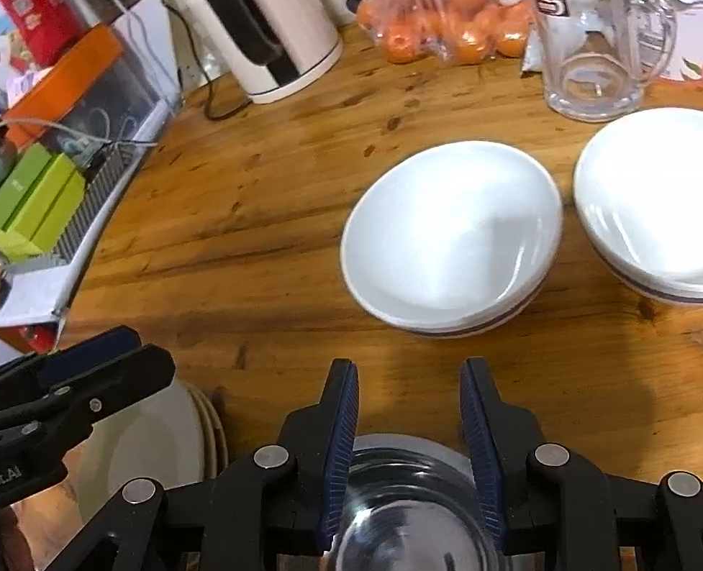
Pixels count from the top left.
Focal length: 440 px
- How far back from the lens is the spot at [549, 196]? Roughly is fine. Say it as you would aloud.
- Nineteen centimetres.
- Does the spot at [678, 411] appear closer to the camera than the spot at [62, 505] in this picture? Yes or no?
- Yes.
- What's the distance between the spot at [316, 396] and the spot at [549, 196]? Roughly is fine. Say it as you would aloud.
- Seventeen centimetres.
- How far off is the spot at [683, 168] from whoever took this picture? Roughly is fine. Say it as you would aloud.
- Eighteen centimetres.
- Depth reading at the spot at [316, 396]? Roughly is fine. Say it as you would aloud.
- Twenty-six centimetres.
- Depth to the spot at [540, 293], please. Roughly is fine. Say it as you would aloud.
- Twenty-three centimetres.
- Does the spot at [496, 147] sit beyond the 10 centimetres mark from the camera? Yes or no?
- Yes.
